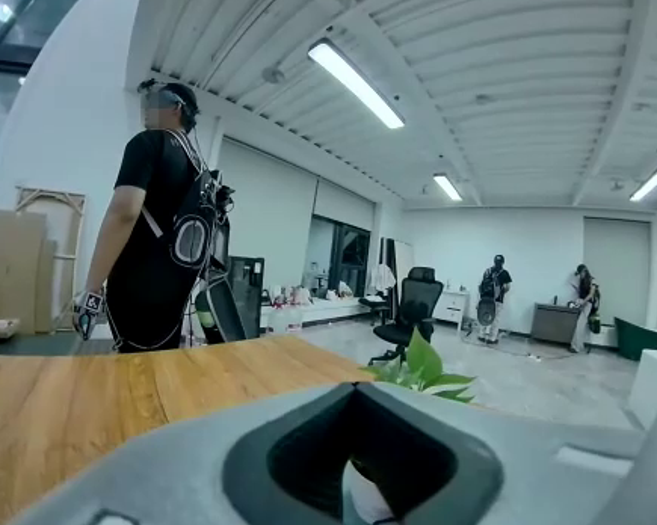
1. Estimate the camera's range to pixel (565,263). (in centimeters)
about 304.6 cm
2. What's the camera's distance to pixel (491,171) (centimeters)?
about 312.7 cm
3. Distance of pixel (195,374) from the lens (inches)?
about 20.1 in
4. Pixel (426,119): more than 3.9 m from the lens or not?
no
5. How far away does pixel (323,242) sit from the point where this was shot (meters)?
about 4.464 m
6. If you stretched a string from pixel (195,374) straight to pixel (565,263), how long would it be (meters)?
about 5.503 m
